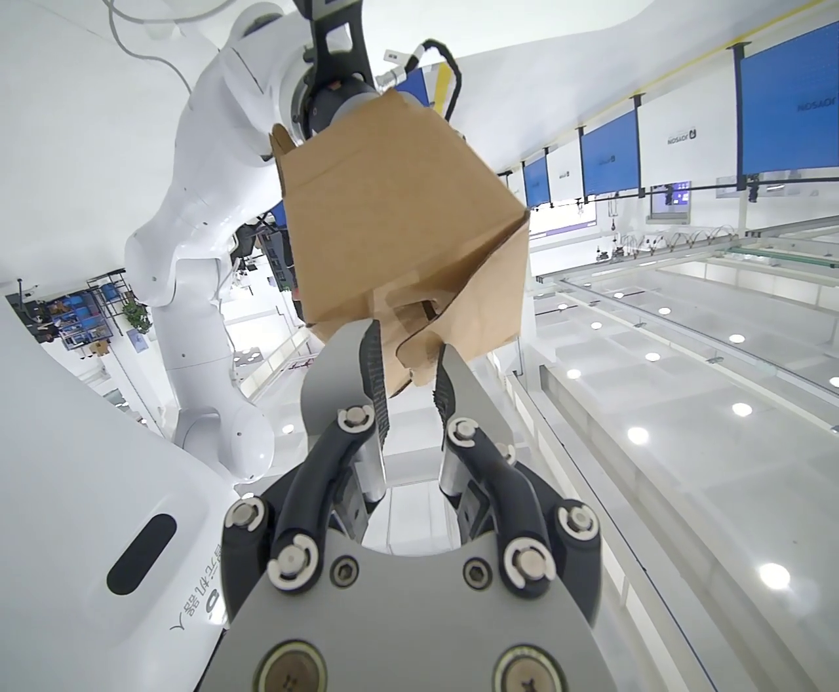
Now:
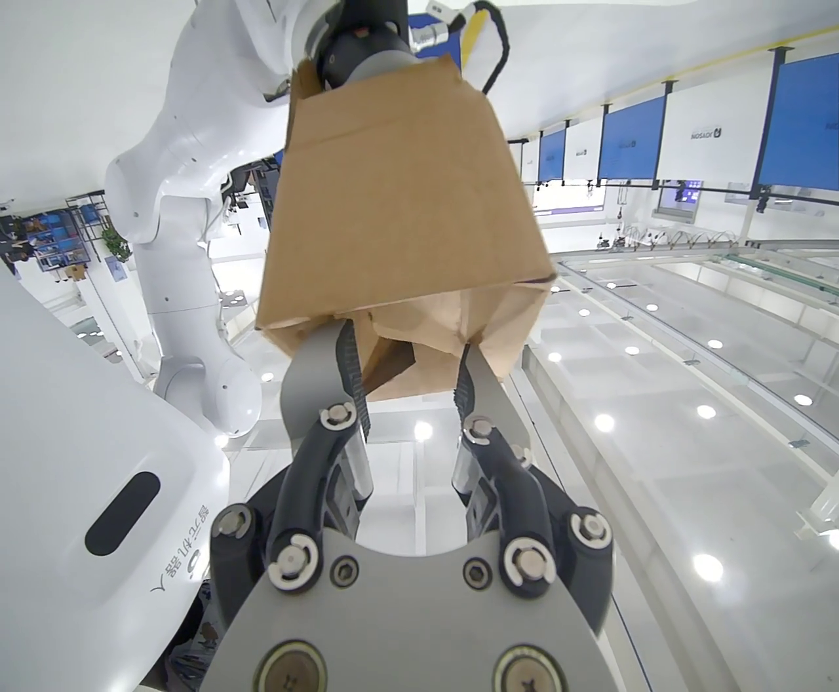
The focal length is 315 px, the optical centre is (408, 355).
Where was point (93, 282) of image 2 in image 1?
[116, 356]
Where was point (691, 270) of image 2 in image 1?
[697, 268]
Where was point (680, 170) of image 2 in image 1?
[663, 174]
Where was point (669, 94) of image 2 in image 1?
[639, 107]
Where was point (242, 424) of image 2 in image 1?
[256, 469]
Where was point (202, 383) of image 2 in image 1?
[218, 432]
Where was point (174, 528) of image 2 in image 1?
[191, 567]
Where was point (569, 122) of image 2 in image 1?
[547, 149]
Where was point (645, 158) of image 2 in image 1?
[627, 169]
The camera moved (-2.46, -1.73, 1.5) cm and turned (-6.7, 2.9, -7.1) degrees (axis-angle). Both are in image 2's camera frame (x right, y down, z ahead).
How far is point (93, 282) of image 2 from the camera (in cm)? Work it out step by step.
Same point in image 1: (116, 356)
Lens distortion: too large to triangulate
Estimated depth ≈ 517.9 cm
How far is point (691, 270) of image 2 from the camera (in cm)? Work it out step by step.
Same point in image 1: (697, 268)
Lens distortion: too large to triangulate
Estimated depth ≈ 609.8 cm
